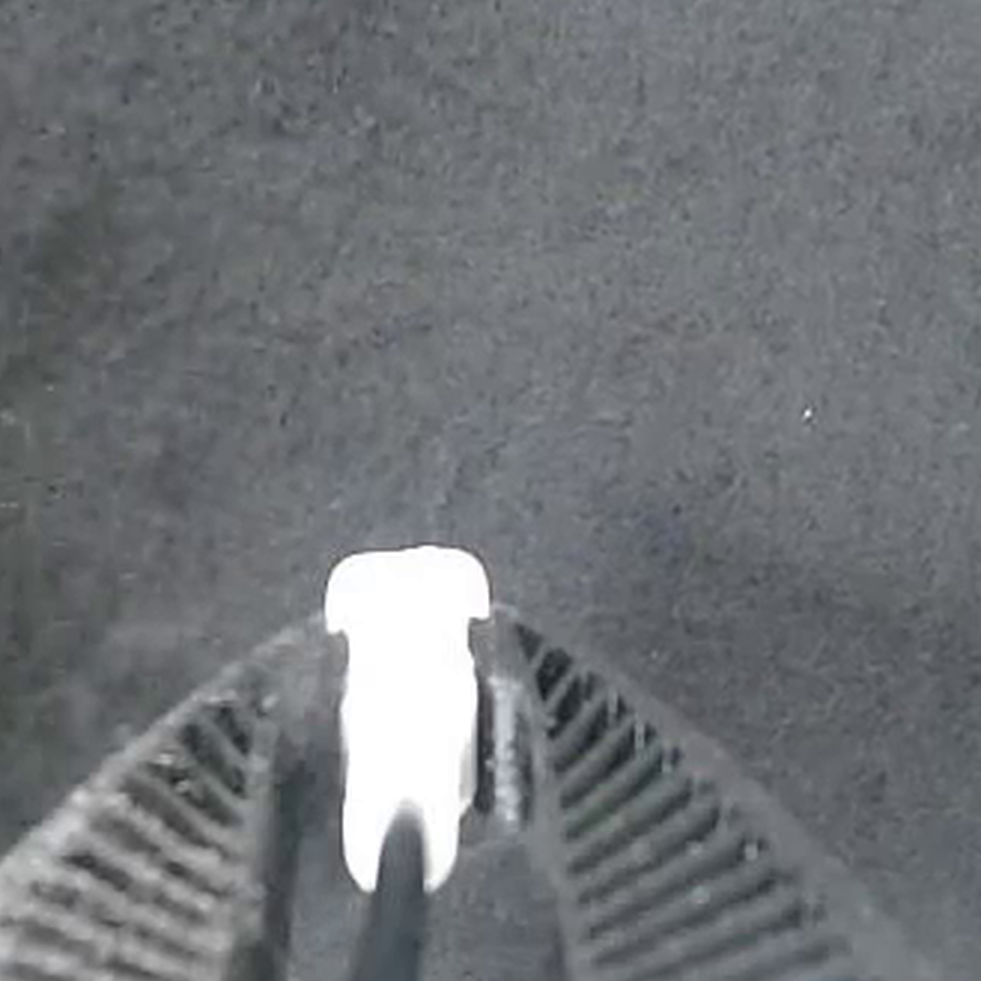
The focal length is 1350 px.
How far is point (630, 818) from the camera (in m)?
0.10
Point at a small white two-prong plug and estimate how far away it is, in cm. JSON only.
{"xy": [404, 711], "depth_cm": 11.8}
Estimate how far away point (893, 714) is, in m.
0.18
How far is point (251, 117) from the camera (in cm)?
18.2
